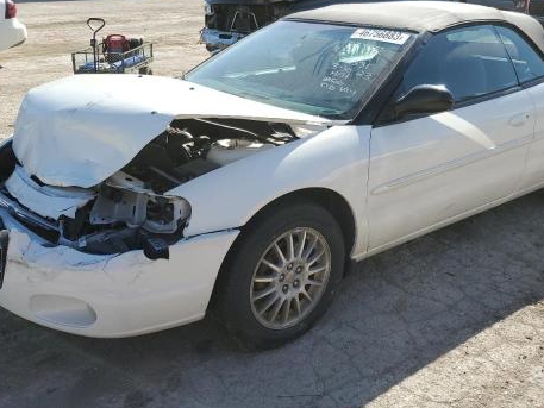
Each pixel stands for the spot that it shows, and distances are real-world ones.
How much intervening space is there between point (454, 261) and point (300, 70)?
1.57 meters

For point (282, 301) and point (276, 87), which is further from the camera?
point (276, 87)

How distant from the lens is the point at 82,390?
117 inches

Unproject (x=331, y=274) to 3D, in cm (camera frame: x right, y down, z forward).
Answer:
(31, 37, 336)

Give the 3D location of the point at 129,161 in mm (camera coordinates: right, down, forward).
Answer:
(-626, -190, 2853)

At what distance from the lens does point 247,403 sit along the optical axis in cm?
288

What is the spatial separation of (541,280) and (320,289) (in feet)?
4.89

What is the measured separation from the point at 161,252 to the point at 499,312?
1955 mm

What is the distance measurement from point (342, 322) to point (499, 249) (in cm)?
144

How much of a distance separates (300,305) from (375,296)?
609mm

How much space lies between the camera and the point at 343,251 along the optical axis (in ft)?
11.0

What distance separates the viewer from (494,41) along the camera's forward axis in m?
4.16

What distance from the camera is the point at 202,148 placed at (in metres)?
3.46

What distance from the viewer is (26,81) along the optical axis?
9.49m

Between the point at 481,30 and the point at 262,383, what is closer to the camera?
the point at 262,383

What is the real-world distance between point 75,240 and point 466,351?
1.96 meters

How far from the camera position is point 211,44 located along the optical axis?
9.24 metres

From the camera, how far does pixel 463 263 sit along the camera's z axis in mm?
4081

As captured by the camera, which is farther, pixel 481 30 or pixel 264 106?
pixel 481 30

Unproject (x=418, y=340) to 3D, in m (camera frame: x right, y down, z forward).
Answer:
(0.76, 0.71, 3.31)

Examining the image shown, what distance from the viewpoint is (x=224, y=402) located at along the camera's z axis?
2891 millimetres
